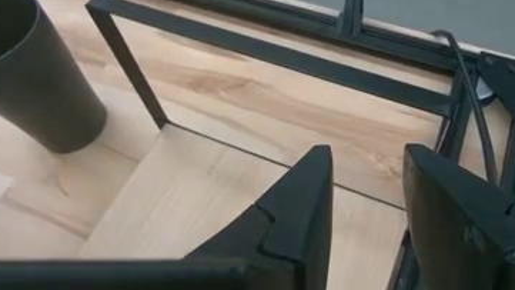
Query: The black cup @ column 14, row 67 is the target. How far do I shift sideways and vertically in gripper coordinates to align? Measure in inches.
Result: It's 8.5 in left and 1.7 in down.
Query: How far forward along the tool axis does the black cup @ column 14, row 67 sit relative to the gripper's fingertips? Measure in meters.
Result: The black cup @ column 14, row 67: 0.194 m.
